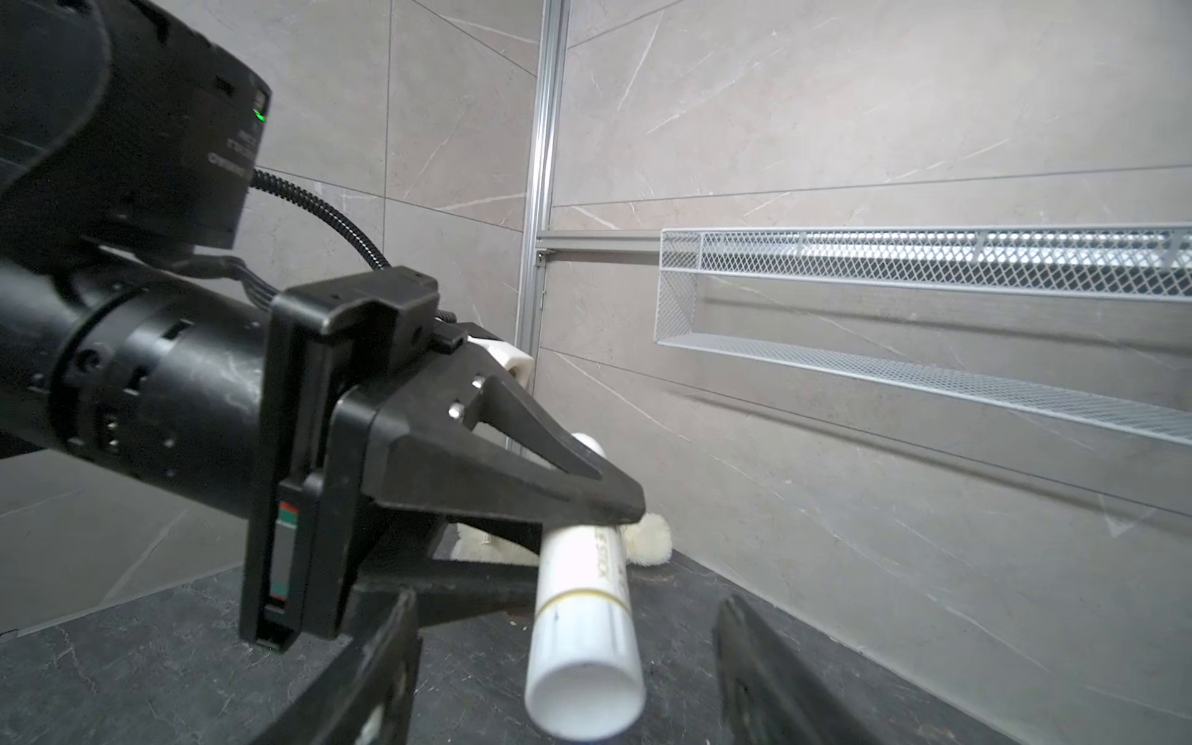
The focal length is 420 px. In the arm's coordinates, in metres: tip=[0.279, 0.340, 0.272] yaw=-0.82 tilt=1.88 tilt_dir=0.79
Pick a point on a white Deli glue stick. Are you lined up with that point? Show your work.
White Deli glue stick: pixel (585, 686)
Where the gripper would land if it went straight down: (564, 615)
Error right in the image ~ 0.006 m
Error up in the image ~ -0.008 m
Image right, in the arm's axes = (cos(yaw), sin(yaw)) = (cos(-0.82), sin(-0.82)) = (0.682, -0.731)
Image up, in the arm's axes = (-sin(yaw), cos(yaw)) = (0.731, 0.682)
Move = error right * image right + error up * image up = 0.006 * (0.682, -0.731) + (-0.008) * (0.731, 0.682) = (-0.002, -0.010) m
New position = tip + move = (0.279, 0.340) + (-0.002, -0.010) = (0.277, 0.330) m
Distance to move = sqrt((-0.002)**2 + (-0.010)**2) = 0.010 m
Lined up (within 0.02 m)? 0.010 < 0.02, so yes
